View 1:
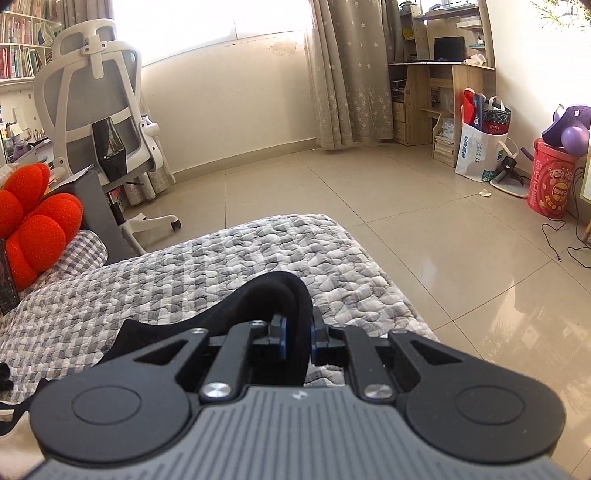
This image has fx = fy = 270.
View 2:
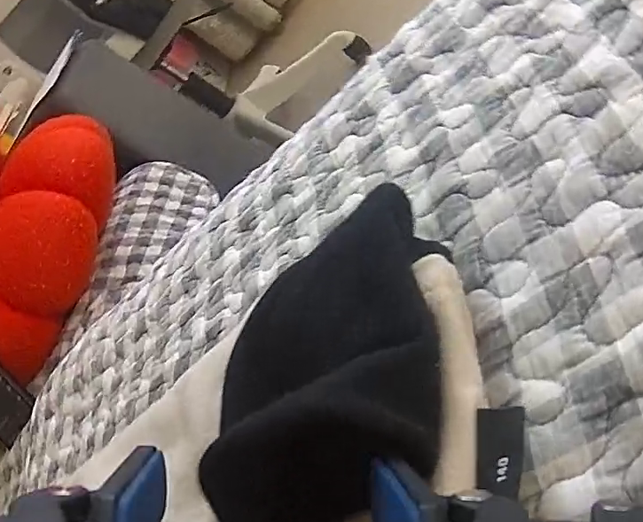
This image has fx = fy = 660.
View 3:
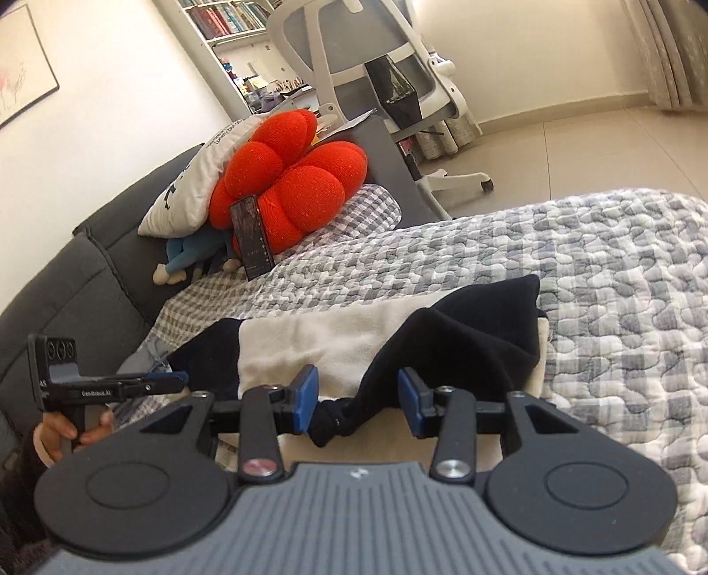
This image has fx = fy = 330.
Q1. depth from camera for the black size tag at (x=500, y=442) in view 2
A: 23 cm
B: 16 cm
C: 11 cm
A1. B

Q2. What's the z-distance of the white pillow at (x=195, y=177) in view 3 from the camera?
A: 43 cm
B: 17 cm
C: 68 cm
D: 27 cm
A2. C

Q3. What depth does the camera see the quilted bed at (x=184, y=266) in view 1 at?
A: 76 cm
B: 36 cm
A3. B

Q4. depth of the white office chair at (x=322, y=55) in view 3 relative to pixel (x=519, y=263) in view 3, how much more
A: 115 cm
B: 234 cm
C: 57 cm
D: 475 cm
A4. C

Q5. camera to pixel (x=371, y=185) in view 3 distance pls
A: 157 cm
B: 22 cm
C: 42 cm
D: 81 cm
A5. D

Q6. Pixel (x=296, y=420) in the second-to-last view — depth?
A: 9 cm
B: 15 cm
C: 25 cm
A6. B

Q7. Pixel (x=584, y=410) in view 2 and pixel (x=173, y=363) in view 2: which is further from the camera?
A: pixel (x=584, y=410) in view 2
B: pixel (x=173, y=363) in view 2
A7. B

